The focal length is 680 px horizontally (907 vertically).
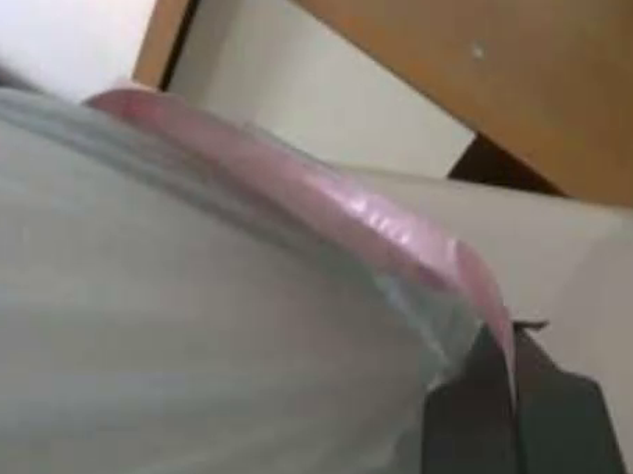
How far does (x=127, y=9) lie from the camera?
2.464ft

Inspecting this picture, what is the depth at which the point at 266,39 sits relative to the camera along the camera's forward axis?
0.341m

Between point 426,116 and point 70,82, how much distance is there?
1.871 feet

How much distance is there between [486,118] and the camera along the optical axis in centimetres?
35.6

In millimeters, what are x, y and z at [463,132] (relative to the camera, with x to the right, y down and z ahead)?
(80, -42, 358)

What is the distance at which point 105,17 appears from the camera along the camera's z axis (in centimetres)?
76.2

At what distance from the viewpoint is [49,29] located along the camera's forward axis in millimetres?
782

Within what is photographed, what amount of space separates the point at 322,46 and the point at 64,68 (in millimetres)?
544

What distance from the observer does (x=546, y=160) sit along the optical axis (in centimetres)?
36.6

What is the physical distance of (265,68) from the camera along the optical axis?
351 mm

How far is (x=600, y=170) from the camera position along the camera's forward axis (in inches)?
15.32

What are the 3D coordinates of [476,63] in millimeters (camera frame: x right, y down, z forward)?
(89, -72, 368)

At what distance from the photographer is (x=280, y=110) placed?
36.5 centimetres

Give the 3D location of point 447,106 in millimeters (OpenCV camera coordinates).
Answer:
(69, -52, 352)
